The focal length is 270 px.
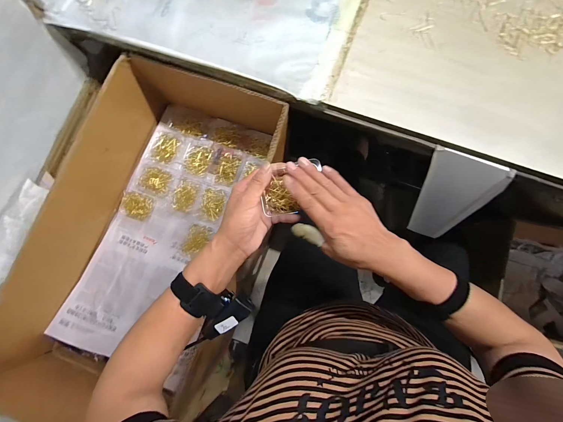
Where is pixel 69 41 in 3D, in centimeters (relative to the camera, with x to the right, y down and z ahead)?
(-39.9, -32.1, 50.2)

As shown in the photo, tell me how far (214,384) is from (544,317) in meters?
1.246

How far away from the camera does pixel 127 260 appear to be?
0.570m

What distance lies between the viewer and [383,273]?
32.2 centimetres

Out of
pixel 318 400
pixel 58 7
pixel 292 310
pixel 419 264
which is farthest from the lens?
pixel 292 310

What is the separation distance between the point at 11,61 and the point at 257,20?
406 mm

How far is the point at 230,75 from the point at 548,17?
519 mm

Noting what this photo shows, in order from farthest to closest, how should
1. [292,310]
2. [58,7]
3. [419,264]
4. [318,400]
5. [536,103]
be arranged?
1. [292,310]
2. [58,7]
3. [536,103]
4. [419,264]
5. [318,400]

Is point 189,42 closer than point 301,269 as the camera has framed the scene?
Yes

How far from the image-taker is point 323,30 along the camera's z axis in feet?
1.457

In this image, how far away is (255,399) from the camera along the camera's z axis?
0.268 meters

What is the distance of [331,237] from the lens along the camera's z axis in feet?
1.025

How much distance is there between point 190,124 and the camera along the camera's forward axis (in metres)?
0.610

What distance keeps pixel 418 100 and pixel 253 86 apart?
0.892 ft

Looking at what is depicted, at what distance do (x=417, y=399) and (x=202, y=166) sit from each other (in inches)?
20.94

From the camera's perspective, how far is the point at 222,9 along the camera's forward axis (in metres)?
0.456

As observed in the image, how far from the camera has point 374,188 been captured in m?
1.168

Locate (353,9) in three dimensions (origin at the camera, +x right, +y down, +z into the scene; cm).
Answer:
(12.1, -33.9, 44.9)

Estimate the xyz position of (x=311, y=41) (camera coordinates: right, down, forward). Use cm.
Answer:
(5.0, -28.2, 44.1)

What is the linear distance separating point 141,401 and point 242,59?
0.488 meters

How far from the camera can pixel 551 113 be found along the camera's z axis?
0.405 m

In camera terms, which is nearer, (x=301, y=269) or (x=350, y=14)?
(x=350, y=14)

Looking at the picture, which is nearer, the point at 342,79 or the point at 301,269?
the point at 342,79
